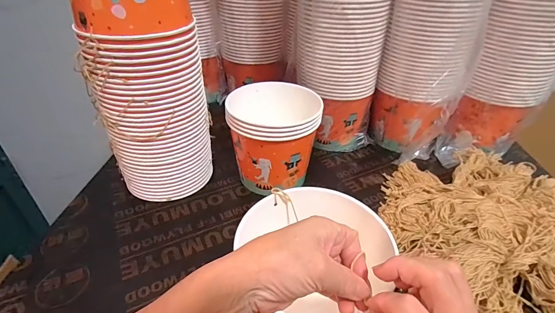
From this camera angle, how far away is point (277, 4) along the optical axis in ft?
2.28

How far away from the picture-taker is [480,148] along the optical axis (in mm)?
654

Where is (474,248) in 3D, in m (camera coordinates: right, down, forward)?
(0.265, 0.123, 0.410)

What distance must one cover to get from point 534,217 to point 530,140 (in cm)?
126.0

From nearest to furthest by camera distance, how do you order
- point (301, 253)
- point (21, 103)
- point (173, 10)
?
point (301, 253) < point (173, 10) < point (21, 103)

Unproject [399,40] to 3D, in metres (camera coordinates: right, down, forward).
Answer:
(0.217, -0.206, 0.543)

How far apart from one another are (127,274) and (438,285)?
394 mm

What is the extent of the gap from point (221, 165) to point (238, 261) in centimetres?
40.9

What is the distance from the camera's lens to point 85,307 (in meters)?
0.39

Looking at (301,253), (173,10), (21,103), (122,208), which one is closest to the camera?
(301,253)

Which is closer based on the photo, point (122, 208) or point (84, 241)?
point (84, 241)

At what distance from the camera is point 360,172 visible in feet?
2.04

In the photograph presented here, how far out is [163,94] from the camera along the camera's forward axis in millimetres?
455

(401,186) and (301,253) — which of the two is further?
(401,186)

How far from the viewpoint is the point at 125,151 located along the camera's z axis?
19.75 inches

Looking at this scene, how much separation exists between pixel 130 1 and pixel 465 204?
1.809 feet

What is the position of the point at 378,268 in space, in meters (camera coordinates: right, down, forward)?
(0.080, 0.089, 0.242)

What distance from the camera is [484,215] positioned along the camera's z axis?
0.45 meters

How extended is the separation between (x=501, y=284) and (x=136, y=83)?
567 millimetres

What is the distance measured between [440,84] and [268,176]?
1.140ft

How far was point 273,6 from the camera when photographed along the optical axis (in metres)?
0.70

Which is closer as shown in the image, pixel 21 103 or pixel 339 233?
pixel 339 233

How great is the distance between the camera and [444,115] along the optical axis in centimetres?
55.5
